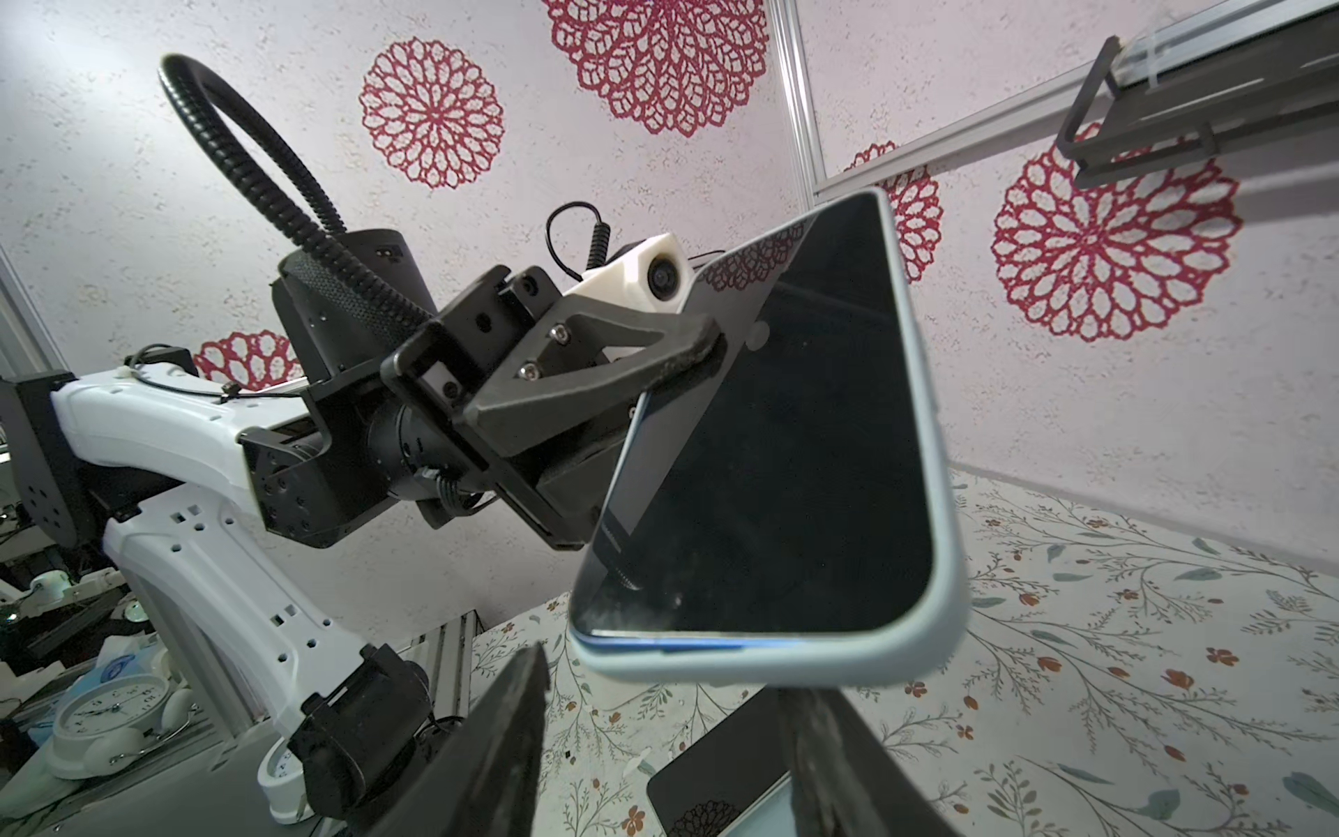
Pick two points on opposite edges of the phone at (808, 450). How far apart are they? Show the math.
Actual span ≈ 7.0 cm
Opposite edges: (609, 490), (936, 425)
Span in pixels = sqrt((936 - 609)^2 + (490 - 425)^2) = 333 px
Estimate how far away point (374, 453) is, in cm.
22.9
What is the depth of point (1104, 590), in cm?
43.1
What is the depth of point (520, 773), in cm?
8.2
